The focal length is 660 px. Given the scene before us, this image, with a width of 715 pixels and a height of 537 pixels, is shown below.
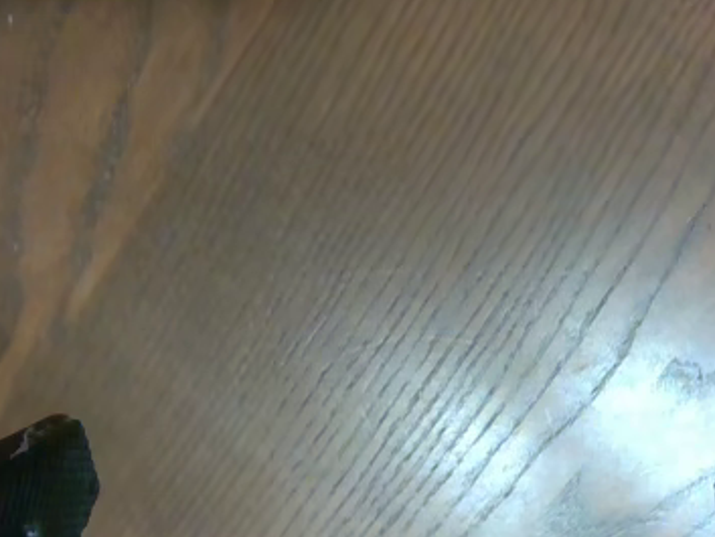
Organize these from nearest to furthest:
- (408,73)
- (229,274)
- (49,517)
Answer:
(49,517) → (408,73) → (229,274)

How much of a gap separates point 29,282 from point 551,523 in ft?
0.681

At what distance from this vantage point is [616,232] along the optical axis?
218 millimetres

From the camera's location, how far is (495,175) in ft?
0.696

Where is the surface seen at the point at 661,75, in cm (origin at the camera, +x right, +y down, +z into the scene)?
(9.8, -6.2, 20.2)

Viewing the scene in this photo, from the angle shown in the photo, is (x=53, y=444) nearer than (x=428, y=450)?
Yes

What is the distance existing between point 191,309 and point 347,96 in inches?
3.49

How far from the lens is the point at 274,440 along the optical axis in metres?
0.241

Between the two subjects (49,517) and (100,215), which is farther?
(100,215)

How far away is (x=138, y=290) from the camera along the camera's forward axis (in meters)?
0.225

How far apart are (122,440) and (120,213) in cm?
8.3

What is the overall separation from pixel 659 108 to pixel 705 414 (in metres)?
0.115

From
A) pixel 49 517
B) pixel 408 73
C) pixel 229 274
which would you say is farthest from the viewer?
pixel 229 274

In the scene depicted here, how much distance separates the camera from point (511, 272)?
22.2 cm

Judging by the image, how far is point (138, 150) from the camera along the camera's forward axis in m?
0.211

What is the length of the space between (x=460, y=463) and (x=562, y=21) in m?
0.158

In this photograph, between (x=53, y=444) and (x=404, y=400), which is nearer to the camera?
(x=53, y=444)

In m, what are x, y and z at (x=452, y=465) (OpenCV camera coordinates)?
(0.035, 0.072, 0.244)

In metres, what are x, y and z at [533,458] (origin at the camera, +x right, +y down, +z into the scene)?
(0.066, 0.070, 0.243)

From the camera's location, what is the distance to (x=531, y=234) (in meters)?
0.218

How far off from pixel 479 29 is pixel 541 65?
0.076 ft

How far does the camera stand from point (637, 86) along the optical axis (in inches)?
8.00

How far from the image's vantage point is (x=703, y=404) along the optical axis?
0.776ft
